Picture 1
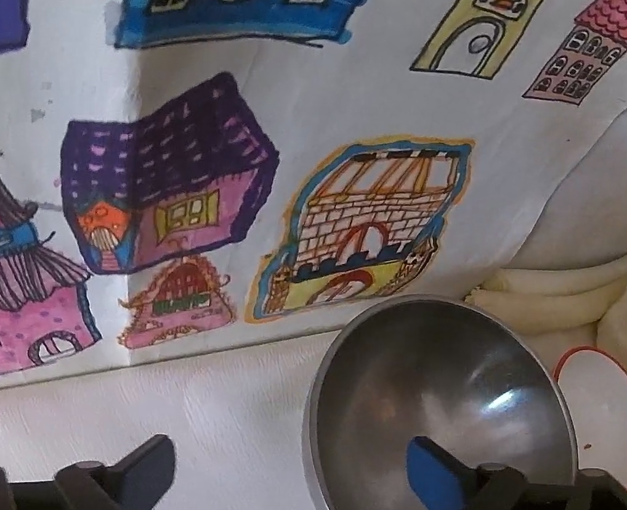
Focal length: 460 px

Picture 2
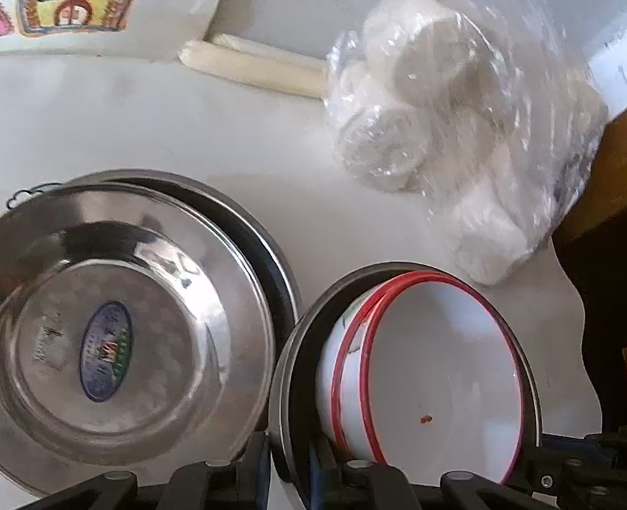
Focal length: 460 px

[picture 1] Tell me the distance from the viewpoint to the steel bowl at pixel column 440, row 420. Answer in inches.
7.6
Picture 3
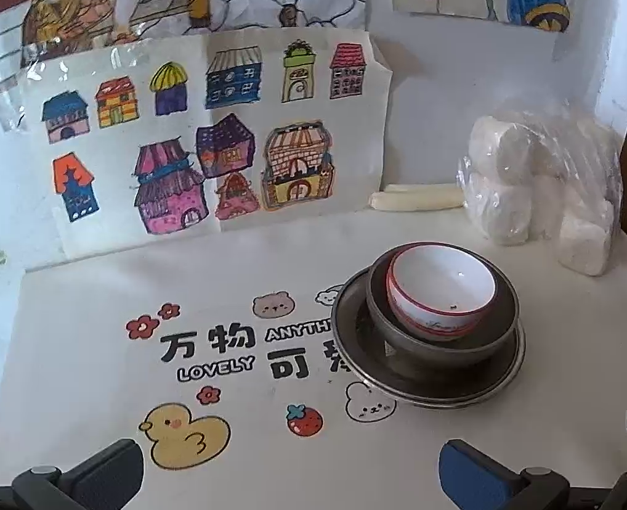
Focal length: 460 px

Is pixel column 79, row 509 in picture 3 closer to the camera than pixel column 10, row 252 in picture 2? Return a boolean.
true
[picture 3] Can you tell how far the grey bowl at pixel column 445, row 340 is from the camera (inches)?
13.3
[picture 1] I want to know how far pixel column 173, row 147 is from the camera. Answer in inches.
4.6
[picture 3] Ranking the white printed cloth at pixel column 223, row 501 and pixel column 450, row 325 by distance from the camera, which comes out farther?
pixel column 450, row 325
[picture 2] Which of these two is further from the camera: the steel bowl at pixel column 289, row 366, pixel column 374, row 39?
pixel column 374, row 39
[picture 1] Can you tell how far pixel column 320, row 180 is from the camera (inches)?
5.9
